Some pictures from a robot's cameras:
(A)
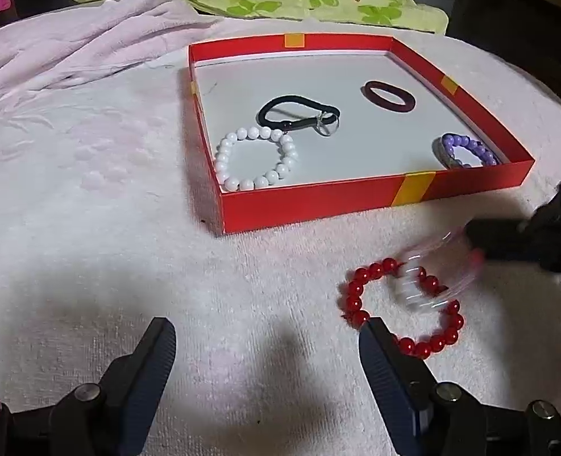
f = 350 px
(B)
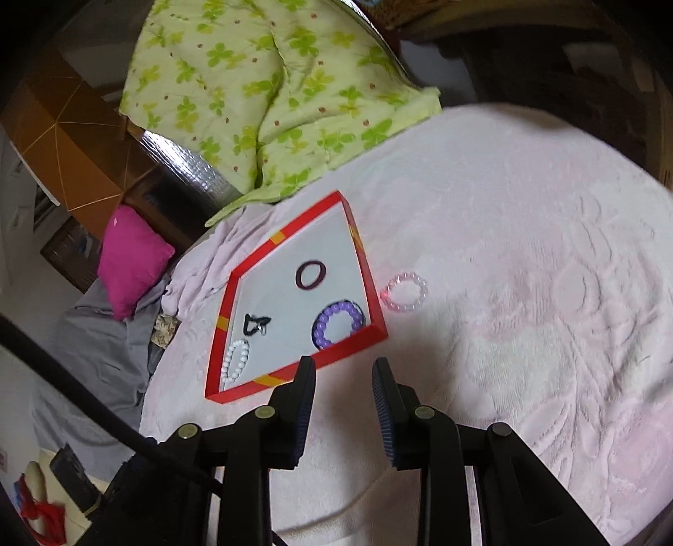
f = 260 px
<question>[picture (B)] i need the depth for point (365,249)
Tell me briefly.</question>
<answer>31.8 cm, roughly.</answer>
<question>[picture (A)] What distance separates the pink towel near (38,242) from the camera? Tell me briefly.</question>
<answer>Roughly 19.2 cm.</answer>
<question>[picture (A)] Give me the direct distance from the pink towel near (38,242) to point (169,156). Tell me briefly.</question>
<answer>My estimate is 12.0 cm.</answer>
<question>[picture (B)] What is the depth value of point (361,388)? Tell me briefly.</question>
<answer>21.7 cm, roughly.</answer>
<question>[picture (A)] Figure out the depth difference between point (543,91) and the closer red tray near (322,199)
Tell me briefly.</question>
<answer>About 28.6 cm.</answer>
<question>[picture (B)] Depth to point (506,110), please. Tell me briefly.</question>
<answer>It's roughly 32.9 cm from the lens.</answer>
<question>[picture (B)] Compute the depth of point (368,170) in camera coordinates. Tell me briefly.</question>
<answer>Around 45.9 cm.</answer>
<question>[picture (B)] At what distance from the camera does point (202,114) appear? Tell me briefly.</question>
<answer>Maybe 66.1 cm.</answer>
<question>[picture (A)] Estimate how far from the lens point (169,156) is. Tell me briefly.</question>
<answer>Roughly 25.9 cm.</answer>
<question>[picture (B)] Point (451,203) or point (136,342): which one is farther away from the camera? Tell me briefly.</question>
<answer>point (136,342)</answer>
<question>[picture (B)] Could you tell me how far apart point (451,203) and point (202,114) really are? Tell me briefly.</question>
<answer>Looks like 91.8 cm.</answer>
